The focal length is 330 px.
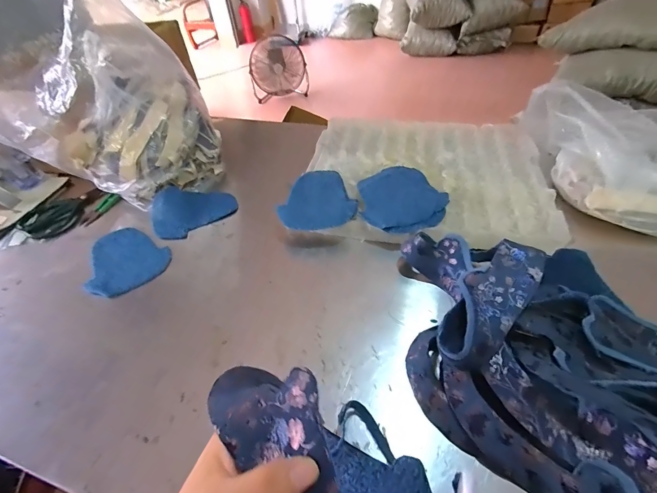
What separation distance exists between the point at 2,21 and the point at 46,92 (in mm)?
173

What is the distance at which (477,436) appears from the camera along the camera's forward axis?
0.331m

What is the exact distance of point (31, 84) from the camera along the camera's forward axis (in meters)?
0.582

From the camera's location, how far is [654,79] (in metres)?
1.831

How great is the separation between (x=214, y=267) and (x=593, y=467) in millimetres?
505

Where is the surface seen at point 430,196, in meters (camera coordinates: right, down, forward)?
(0.171, -0.084, 0.562)

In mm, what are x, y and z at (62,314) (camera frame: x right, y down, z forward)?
(-406, 104, 509)

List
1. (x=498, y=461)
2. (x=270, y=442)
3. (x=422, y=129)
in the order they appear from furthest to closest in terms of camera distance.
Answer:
(x=422, y=129)
(x=498, y=461)
(x=270, y=442)

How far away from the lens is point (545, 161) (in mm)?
722

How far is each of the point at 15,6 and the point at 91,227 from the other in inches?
15.87

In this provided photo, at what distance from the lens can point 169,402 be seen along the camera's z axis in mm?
398

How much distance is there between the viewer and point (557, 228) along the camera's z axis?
1.691 feet

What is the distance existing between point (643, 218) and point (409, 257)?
375mm

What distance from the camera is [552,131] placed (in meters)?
0.634

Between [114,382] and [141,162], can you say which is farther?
[141,162]

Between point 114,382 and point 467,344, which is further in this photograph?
point 114,382

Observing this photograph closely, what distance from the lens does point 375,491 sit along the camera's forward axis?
298 millimetres

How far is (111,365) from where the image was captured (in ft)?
1.444

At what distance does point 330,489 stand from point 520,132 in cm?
76.8

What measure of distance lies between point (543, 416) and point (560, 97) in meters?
0.558

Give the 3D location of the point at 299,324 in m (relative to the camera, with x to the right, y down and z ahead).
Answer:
(-0.040, 0.106, 0.456)

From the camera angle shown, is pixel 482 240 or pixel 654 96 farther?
pixel 654 96

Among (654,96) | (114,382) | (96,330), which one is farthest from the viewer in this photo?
(654,96)
